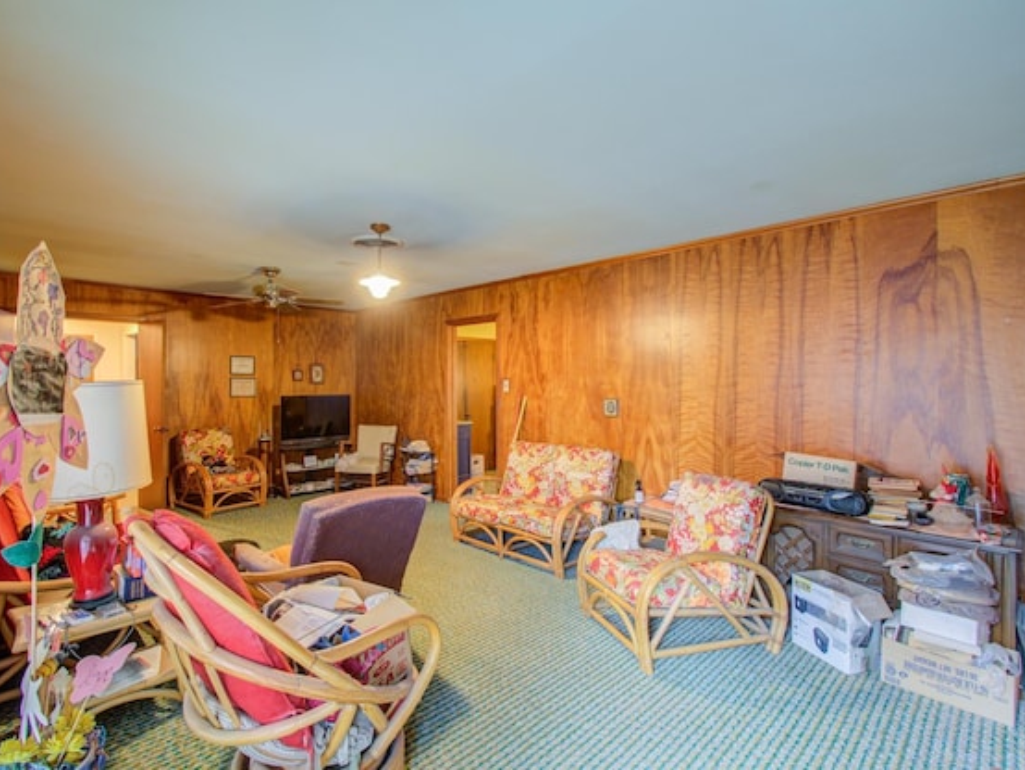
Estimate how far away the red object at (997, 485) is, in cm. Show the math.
Edge pixels: (988, 446), (1004, 516)
Physical size ≈ 39.3 cm
Apparent size = sqrt((1004 - 988)^2 + (516 - 446)^2) = 72 px
Focal length ≈ 520 px
Depth = focal length * physical size / apparent size = 520 * 39.3 / 72 = 283.8 cm
